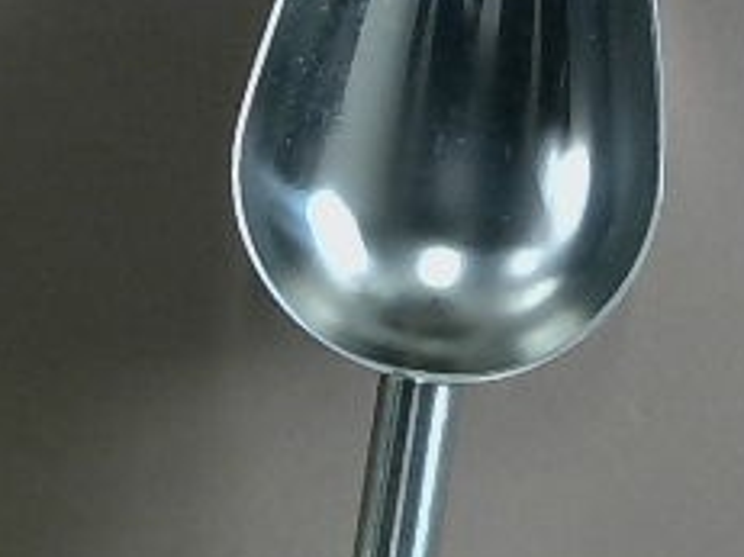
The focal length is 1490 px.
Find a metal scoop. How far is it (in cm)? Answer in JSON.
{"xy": [449, 127], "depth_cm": 35.0}
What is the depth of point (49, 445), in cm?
38.4
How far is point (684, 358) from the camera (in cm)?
38.4
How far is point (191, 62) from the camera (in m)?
0.382
